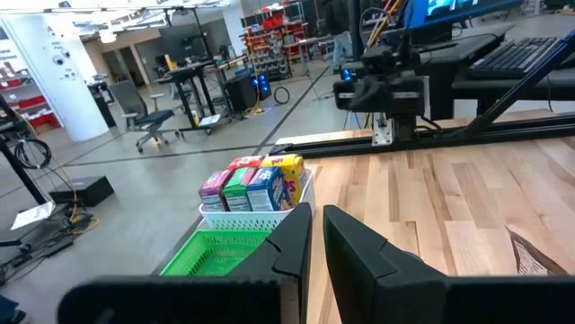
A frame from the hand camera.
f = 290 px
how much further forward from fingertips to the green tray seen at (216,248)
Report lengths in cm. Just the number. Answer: 32.4
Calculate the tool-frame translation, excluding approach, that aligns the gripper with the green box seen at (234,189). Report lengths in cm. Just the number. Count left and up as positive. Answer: 10.0, -14.2
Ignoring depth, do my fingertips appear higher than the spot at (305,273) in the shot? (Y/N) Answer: Y
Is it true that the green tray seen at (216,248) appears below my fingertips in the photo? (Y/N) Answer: Y
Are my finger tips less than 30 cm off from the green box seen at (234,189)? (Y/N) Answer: N
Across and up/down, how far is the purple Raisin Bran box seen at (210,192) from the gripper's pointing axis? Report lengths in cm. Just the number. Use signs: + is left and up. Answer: 14.3, -15.2
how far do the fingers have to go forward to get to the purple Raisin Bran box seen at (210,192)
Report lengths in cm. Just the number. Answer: 34.0
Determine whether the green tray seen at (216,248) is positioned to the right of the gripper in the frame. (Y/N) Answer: N
